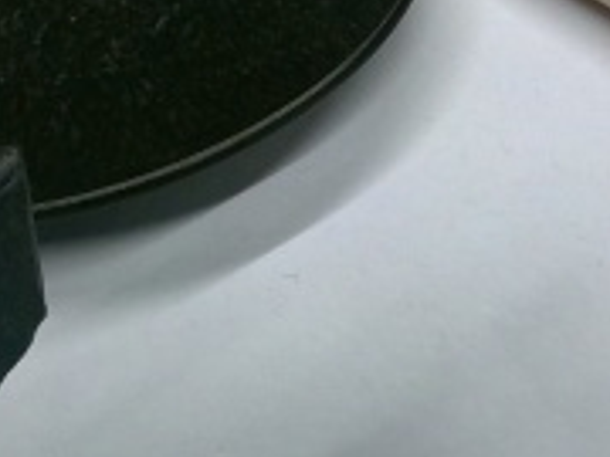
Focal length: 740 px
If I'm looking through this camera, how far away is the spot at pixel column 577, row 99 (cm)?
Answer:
18.3 cm
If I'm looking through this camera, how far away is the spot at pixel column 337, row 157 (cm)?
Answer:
17.7 cm
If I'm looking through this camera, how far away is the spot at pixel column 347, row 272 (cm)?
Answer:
15.6 cm
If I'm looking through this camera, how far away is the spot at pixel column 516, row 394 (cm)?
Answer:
13.7 cm
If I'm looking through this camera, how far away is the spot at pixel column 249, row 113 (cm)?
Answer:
16.6 cm
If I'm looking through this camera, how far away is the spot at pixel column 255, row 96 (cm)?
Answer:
17.0 cm
